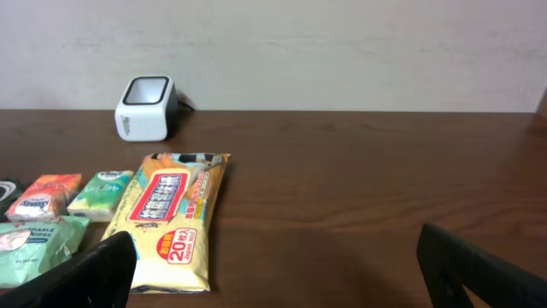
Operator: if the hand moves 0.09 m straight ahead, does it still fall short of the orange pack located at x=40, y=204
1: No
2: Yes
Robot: 2
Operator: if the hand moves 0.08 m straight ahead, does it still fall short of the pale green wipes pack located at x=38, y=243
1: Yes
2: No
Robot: 1
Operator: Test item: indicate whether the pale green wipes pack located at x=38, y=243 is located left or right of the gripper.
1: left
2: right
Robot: 1
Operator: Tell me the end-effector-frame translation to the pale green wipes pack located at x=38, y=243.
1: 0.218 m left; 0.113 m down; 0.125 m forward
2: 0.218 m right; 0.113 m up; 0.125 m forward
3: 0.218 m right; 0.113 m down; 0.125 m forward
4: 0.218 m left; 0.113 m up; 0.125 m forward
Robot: 1
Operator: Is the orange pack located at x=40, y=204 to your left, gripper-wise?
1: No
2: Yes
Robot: 2
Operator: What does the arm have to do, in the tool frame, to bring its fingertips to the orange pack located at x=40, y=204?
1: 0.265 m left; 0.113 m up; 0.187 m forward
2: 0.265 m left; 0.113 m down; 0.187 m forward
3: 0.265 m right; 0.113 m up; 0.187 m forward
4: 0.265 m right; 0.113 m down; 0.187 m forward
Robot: 2
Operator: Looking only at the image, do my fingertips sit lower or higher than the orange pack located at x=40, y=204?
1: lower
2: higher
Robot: 1
